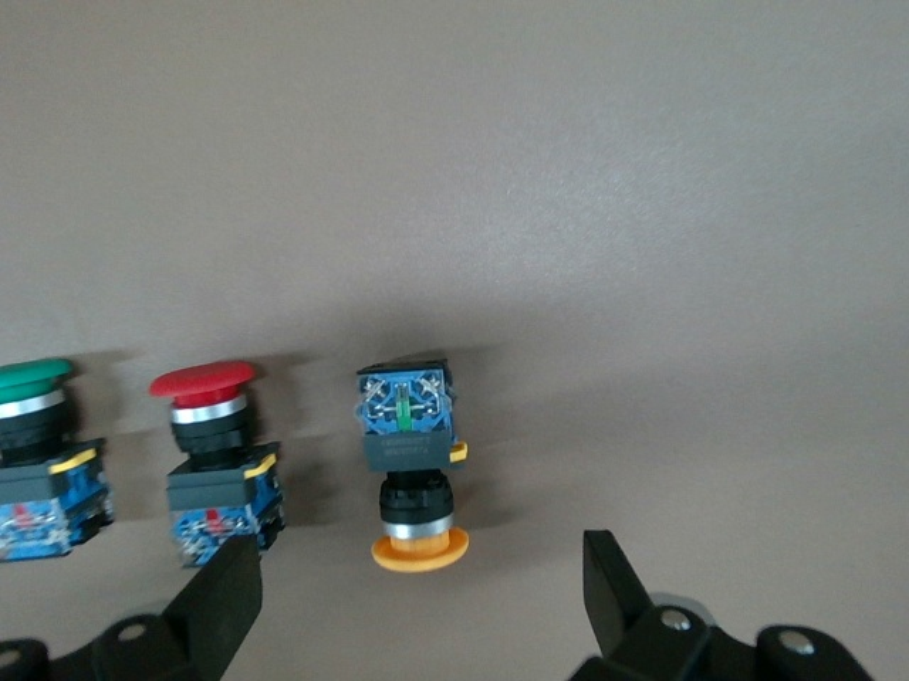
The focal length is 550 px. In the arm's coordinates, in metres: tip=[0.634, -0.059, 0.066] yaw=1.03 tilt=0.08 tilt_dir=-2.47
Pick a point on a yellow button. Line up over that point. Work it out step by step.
Yellow button: at (409, 460)
Where the gripper would land: (439, 481)
Gap right in the picture: about -0.011 m
Gap up in the picture: about 0.009 m
Picture right, in the arm's axes = (cos(yaw), sin(yaw)) = (cos(1.03), sin(1.03)) = (0.515, 0.857)
Picture up, in the arm's axes = (-sin(yaw), cos(yaw)) = (-0.857, 0.515)
Move = gap right * picture right + gap up * picture up = -0.011 * (0.515, 0.857) + 0.009 * (-0.857, 0.515) = (-0.013, -0.005) m
Target = tip + move = (0.634, -0.059) + (-0.013, -0.005) = (0.621, -0.064) m
Distance to move = sqrt((-0.013)^2 + (-0.005)^2) = 0.014 m
Lined up to begin with (within 0.02 m)? 0.014 < 0.02, so yes
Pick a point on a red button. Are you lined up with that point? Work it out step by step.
Red button: at (215, 460)
Where the gripper would land: (439, 481)
Gap right in the picture: about -0.092 m
Gap up in the picture: about 0.008 m
Picture right, in the arm's axes = (cos(yaw), sin(yaw)) = (cos(1.03), sin(1.03)) = (0.515, 0.857)
Picture up, in the arm's axes = (-sin(yaw), cos(yaw)) = (-0.857, 0.515)
Move = gap right * picture right + gap up * picture up = -0.092 * (0.515, 0.857) + 0.008 * (-0.857, 0.515) = (-0.054, -0.075) m
Target = tip + move = (0.634, -0.059) + (-0.054, -0.075) = (0.580, -0.134) m
Distance to move = sqrt((-0.054)^2 + (-0.075)^2) = 0.092 m
Lined up (within 0.02 m)? 0.092 >= 0.02, so no
